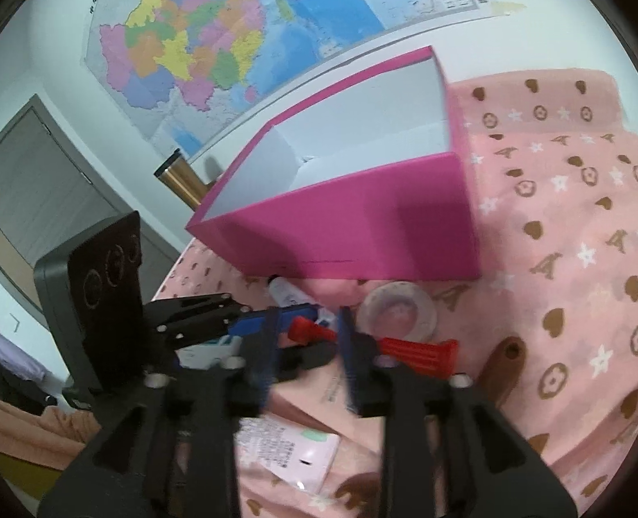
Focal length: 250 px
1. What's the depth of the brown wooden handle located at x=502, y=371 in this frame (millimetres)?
98 mm, roughly.
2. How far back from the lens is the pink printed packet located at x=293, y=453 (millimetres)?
129 mm, roughly.
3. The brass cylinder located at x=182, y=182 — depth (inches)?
Somewhere near 19.6 in.
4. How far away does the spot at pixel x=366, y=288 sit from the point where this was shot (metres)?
I'd estimate 0.202 m.
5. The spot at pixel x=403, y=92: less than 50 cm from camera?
Yep.
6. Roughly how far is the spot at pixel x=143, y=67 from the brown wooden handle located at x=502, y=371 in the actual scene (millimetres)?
Looks like 784 mm.
